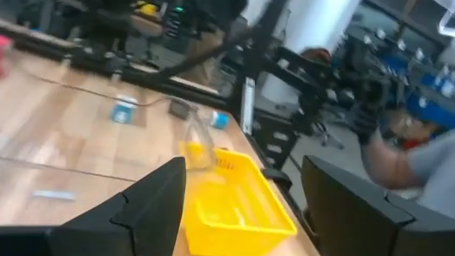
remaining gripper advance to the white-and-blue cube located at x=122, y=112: 37 cm
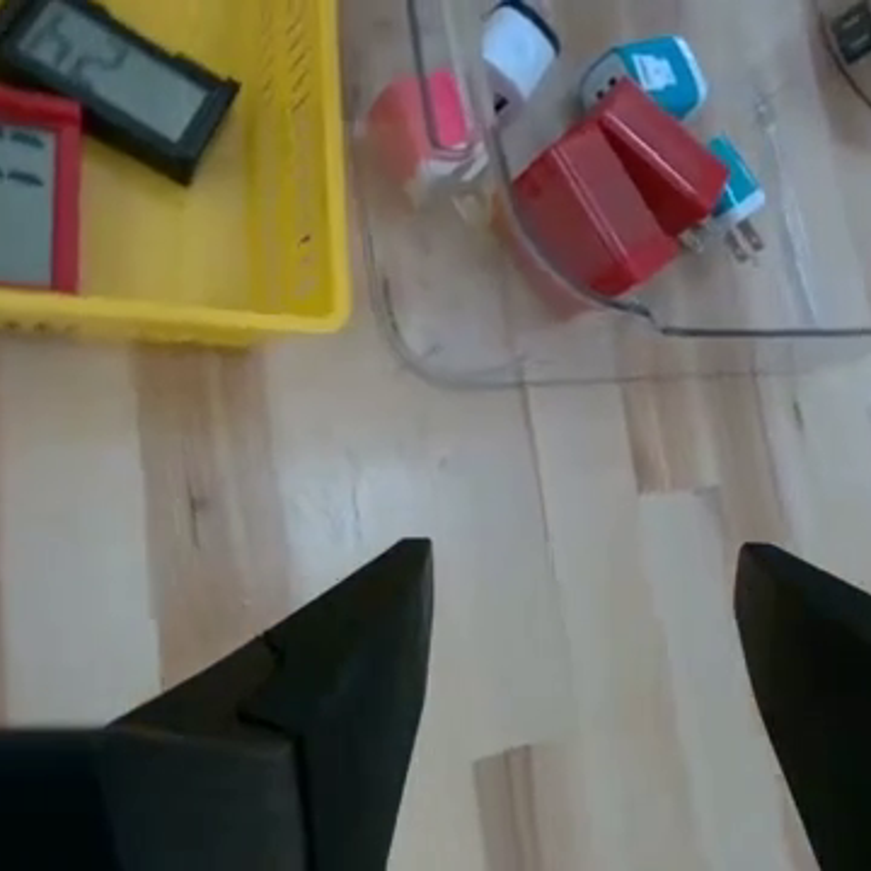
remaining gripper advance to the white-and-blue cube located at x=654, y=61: 25 cm
